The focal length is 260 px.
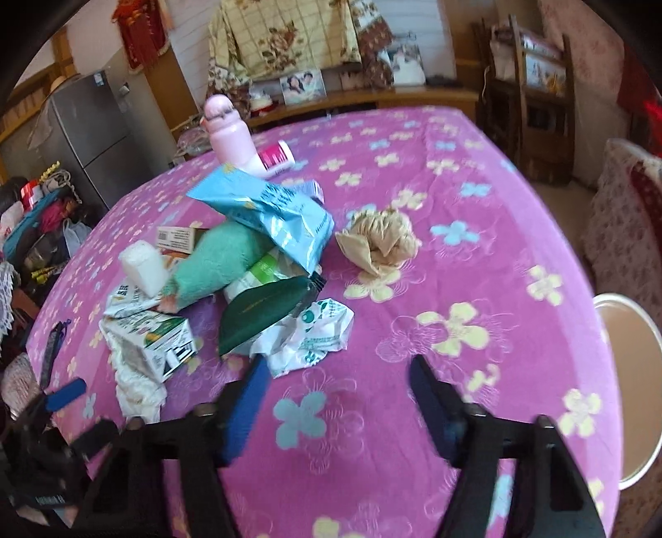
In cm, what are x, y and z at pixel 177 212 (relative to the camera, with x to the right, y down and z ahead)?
(-30.7, -16.0, 41.5)

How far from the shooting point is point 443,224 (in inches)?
8.79

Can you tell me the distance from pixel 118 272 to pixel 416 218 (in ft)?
1.62

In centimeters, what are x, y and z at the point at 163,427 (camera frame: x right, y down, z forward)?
(-5.6, 4.4, 6.2)

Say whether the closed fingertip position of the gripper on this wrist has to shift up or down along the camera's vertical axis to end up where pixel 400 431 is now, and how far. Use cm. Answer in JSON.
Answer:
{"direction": "down", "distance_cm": 4.2}

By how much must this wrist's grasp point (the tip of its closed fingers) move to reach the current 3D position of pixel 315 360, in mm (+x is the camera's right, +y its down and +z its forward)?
(-13, 6, 31)

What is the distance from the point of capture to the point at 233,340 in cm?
15.0

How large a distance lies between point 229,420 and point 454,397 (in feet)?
0.24

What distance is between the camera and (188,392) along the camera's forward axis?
0.17 meters

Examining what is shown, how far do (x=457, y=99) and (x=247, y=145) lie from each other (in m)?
1.20

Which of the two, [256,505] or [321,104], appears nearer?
[256,505]

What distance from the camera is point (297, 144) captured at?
1.568 ft

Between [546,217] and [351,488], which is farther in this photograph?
[546,217]

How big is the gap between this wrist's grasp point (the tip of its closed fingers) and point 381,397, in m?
0.04

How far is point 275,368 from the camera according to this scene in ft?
0.48

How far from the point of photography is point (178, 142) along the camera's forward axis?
1.20 metres

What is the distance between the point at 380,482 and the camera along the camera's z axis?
0.11 metres

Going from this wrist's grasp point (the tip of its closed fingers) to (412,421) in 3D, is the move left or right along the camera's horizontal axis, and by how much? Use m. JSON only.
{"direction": "right", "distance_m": 0.044}

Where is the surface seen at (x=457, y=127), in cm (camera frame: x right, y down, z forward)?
(25.7, -34.6, 40.0)

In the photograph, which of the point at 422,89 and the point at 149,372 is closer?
the point at 149,372

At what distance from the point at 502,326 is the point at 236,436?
0.17 metres

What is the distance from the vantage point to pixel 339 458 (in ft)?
0.41

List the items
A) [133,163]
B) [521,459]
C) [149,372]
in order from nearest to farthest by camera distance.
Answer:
1. [521,459]
2. [149,372]
3. [133,163]

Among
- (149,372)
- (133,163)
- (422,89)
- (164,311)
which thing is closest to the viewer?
(149,372)

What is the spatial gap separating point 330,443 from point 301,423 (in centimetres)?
2.3

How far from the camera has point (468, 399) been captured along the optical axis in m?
0.13

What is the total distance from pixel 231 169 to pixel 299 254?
106 millimetres
